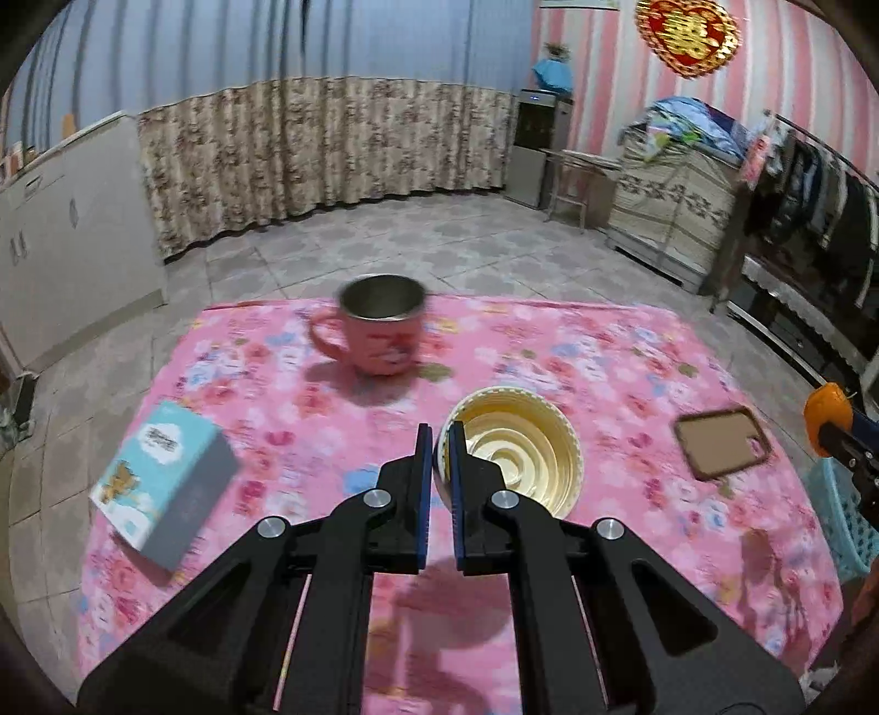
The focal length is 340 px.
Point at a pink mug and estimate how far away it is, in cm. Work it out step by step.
Position in the image: (389, 303)
Edge pixels: (360, 370), (371, 275)
Span in the image = √((371 − 360)² + (370 − 275)²) = 96 px
Actual span ≈ 8.6 cm
Distance from the camera = focal length × actual span / span in the image = 340 × 8.6 / 96 = 30.5 cm
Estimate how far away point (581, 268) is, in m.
1.69
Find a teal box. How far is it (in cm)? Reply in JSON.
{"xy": [166, 480], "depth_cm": 14.7}
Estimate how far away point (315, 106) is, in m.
1.59
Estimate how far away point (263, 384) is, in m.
0.28
